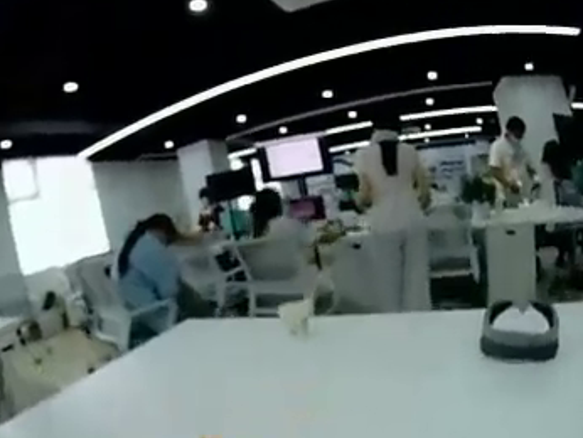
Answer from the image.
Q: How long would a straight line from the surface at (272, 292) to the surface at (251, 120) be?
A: 4.38 m
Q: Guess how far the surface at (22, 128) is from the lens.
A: 3.52 m
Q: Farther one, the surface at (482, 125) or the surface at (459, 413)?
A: the surface at (482, 125)
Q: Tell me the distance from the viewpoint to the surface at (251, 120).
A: 6.02 m
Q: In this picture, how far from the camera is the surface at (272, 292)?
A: 2.26 m
